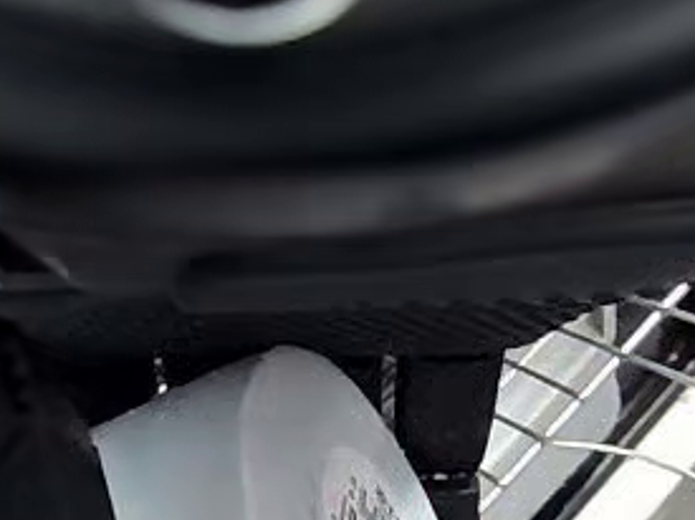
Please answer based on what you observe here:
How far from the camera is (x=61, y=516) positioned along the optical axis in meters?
0.06

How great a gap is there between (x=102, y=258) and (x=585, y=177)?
0.04 meters

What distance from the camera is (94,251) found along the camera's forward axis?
59mm

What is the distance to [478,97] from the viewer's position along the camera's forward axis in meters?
0.05

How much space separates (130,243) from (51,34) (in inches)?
0.60

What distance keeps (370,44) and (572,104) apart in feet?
0.05

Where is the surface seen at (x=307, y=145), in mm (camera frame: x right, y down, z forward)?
(-3, -7, 53)

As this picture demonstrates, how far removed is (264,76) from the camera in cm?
5.1

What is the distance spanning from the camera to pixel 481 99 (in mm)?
53

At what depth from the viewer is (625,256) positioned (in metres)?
0.06

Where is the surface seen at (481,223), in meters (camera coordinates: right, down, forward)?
(0.010, -0.002, 0.057)

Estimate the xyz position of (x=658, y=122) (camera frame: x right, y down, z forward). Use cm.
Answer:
(2.1, -0.9, 5.5)

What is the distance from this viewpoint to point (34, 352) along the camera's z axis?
6.2cm

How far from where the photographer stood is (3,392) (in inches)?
2.18

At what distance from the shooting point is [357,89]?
0.05 m
